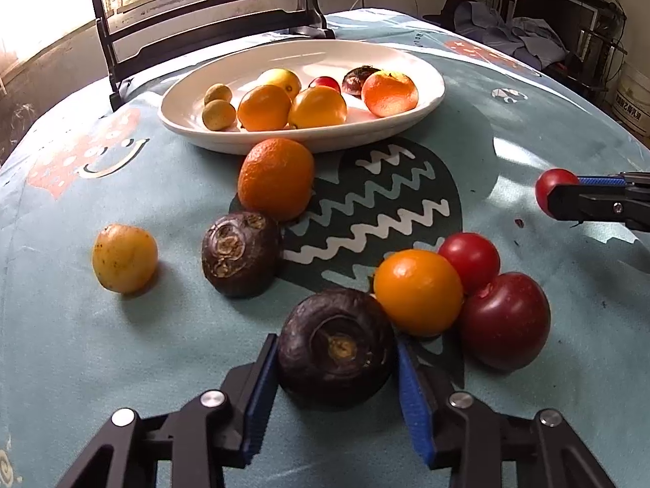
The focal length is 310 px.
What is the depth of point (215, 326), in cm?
13.5
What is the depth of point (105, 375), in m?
0.115
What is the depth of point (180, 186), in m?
0.194
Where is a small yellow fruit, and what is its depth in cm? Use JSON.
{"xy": [124, 258], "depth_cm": 12.9}
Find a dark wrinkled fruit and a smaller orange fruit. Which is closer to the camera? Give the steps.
Dark wrinkled fruit: pixel (240, 253), depth ≈ 13.7 cm
Smaller orange fruit: pixel (418, 292), depth ≈ 11.2 cm
Depths: 11.2 < 13.7
Closer: smaller orange fruit
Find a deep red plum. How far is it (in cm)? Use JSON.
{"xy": [508, 320], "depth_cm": 10.7}
